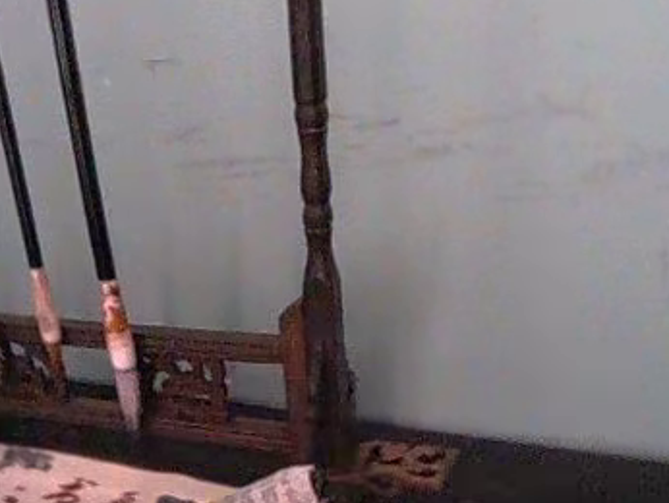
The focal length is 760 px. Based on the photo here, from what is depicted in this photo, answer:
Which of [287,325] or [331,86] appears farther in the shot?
[331,86]

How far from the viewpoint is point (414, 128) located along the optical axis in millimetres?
405

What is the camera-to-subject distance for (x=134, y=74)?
45.0 centimetres

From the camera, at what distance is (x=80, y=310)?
529mm

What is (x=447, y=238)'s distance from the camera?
1.379ft

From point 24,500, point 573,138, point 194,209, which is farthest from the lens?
point 194,209

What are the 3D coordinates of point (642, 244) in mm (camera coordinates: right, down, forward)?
(150, -3, 388)

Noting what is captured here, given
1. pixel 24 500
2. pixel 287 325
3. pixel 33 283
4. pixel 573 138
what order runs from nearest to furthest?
1. pixel 287 325
2. pixel 33 283
3. pixel 573 138
4. pixel 24 500

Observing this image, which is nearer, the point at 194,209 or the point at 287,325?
the point at 287,325

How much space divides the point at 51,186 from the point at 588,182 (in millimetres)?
333

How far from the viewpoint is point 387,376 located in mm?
463

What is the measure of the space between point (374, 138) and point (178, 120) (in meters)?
0.12

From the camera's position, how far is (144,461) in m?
0.43

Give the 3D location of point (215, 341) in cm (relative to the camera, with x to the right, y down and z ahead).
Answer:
(-5.5, 4.2, 34.6)

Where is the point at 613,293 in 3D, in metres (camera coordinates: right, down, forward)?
(0.141, 0.022, 0.401)

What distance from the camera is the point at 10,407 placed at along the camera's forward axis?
0.40m

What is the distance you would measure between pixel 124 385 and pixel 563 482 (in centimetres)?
23.1

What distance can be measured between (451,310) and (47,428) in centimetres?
26.8

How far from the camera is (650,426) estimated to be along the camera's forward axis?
41.7cm

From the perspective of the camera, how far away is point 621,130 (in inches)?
14.74

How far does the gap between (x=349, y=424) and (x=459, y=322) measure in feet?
0.36

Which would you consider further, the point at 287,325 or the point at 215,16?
the point at 215,16

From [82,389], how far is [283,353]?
21.6 cm
